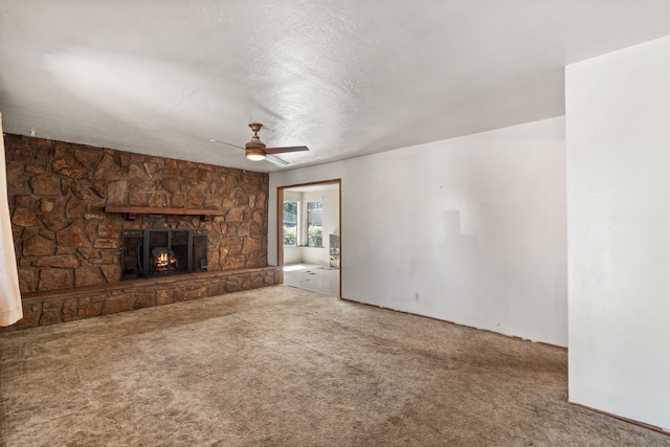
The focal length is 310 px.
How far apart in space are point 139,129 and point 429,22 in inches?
136

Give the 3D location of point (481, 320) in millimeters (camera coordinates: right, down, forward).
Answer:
(1762, 1174, 3764)

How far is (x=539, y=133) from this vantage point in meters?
3.38

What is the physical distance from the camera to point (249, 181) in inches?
255

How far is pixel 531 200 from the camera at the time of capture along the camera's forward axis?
344 cm

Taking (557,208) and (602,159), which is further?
(557,208)

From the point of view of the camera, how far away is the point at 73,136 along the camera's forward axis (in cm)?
407

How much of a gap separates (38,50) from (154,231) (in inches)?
142

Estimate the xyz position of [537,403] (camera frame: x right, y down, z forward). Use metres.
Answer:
(1.43, 1.27, 2.20)

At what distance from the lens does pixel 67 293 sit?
4.03m

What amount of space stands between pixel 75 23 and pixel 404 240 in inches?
156

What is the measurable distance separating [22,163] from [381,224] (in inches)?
193

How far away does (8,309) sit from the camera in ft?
4.16

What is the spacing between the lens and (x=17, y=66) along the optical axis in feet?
7.22

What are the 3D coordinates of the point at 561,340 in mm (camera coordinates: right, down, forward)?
(2327, 1204, 3203)

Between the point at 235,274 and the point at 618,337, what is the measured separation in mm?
5273

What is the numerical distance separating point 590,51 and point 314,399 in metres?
3.03

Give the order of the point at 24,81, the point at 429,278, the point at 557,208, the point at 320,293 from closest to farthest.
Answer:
the point at 24,81, the point at 557,208, the point at 429,278, the point at 320,293

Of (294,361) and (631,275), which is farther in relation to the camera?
(294,361)

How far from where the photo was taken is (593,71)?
2158 millimetres

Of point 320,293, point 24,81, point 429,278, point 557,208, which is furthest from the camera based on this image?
point 320,293

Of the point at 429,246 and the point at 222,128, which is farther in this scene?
the point at 429,246

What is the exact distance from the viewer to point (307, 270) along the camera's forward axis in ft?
28.3
